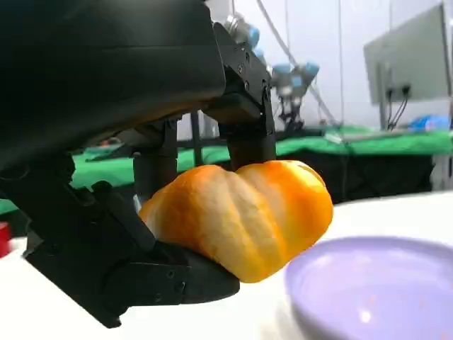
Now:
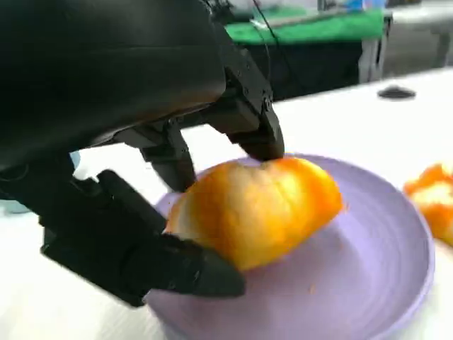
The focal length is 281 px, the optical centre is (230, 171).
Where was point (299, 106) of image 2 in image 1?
[382, 207]
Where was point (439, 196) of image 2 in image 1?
out of view
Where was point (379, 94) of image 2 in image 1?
out of view
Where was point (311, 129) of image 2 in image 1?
[400, 226]
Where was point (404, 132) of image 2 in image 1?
out of view
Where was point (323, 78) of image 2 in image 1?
[395, 186]
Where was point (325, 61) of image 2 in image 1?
[396, 172]
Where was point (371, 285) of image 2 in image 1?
out of view
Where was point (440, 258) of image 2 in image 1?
out of view
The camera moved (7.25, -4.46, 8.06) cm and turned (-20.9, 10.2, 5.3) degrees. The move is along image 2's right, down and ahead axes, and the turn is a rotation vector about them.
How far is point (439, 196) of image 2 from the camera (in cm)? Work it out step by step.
Match in image 1: out of view, so can't triangulate
Depth by eye ~ 19.6 cm
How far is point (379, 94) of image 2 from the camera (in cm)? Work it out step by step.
Match in image 1: out of view, so can't triangulate
Depth by eye ~ 48.8 cm
